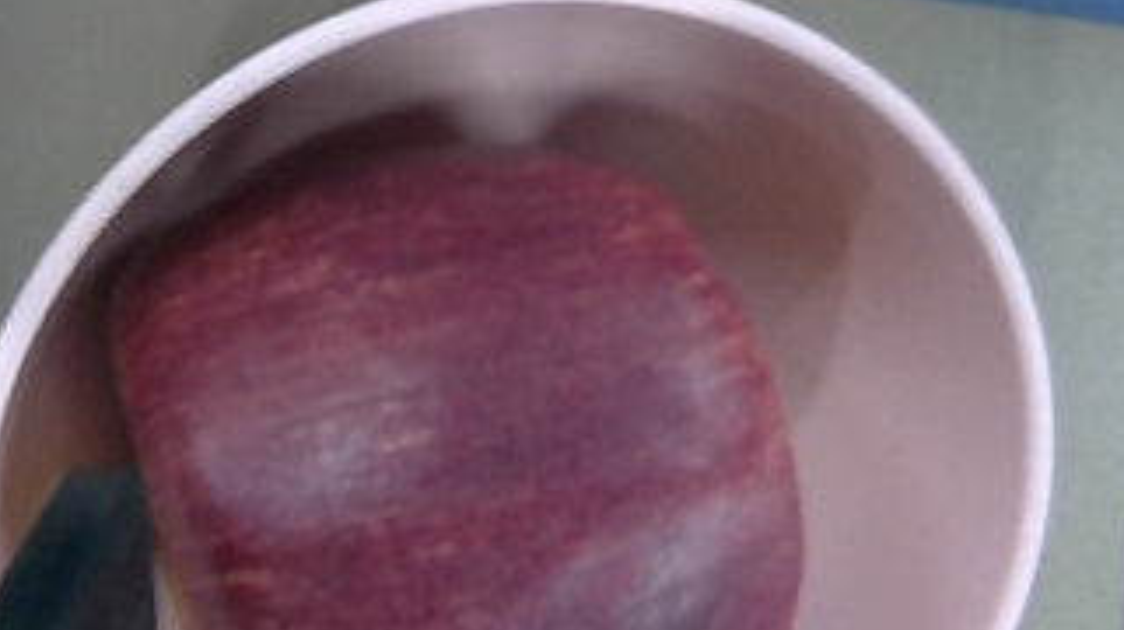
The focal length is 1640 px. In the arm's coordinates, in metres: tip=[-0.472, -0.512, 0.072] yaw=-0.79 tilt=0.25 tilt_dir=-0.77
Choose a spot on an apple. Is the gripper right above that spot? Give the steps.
Apple: at (456, 421)
Spot straight below the gripper: (596, 458)
Gap right in the image: about -0.015 m
Gap up in the image: about 0.005 m
Image right, in the arm's axes = (cos(yaw), sin(yaw)) = (cos(-0.79), sin(-0.79)) = (0.704, -0.710)
Image up, in the arm's axes = (-sin(yaw), cos(yaw)) = (0.710, 0.704)
Move = gap right * image right + gap up * image up = -0.015 * (0.704, -0.710) + 0.005 * (0.710, 0.704) = (-0.007, 0.014) m
Goal = tip + move = (-0.472, -0.512) + (-0.007, 0.014) = (-0.479, -0.498) m
Length of the move = sqrt((-0.007)^2 + 0.014^2) = 0.016 m
Lined up (within 0.02 m)? 0.016 < 0.02, so yes
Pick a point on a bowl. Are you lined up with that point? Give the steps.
Bowl: at (852, 229)
Spot straight below the gripper: (596, 458)
Gap right in the image: about 0.042 m
Gap up in the image: about 0.013 m
Image right, in the arm's axes = (cos(yaw), sin(yaw)) = (cos(-0.79), sin(-0.79)) = (0.704, -0.710)
Image up, in the arm's axes = (-sin(yaw), cos(yaw)) = (0.710, 0.704)
Move = gap right * image right + gap up * image up = 0.042 * (0.704, -0.710) + 0.013 * (0.710, 0.704) = (0.039, -0.021) m
Goal = tip + move = (-0.472, -0.512) + (0.039, -0.021) = (-0.433, -0.533) m
Length of the move = sqrt(0.039^2 + (-0.021)^2) = 0.044 m
Lined up (within 0.02 m)? 0.044 >= 0.02, so no
